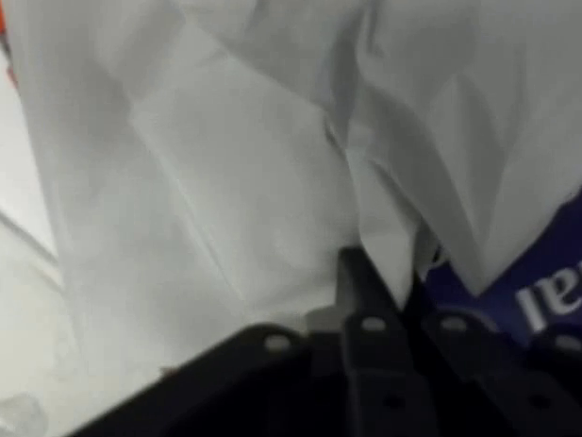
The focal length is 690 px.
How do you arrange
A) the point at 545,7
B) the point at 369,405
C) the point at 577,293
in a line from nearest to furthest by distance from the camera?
the point at 369,405
the point at 545,7
the point at 577,293

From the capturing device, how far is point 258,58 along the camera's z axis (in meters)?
0.153

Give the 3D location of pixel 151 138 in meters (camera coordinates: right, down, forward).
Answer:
(-0.033, -0.019, 0.162)

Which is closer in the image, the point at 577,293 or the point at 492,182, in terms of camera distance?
the point at 492,182

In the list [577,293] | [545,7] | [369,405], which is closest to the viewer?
[369,405]

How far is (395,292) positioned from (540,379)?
43mm

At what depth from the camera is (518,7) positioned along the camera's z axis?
150mm

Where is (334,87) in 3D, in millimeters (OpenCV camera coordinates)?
(9, -28, 151)

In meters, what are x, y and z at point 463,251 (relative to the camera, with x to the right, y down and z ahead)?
(0.038, 0.007, 0.155)

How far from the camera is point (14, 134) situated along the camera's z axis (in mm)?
207

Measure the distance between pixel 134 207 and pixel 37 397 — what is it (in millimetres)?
92

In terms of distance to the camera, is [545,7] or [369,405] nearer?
[369,405]

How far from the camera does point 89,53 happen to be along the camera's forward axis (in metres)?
0.157

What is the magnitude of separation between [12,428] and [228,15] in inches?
6.09

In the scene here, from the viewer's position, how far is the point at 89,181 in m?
0.167

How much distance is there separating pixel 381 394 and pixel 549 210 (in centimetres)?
7.7

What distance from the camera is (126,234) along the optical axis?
0.171 m

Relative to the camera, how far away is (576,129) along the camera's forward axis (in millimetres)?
155

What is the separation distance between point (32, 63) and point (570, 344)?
126 millimetres

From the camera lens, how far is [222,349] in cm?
11.8

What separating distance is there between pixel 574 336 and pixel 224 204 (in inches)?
3.10

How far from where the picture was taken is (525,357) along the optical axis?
0.414 feet

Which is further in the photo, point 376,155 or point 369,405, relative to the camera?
point 376,155
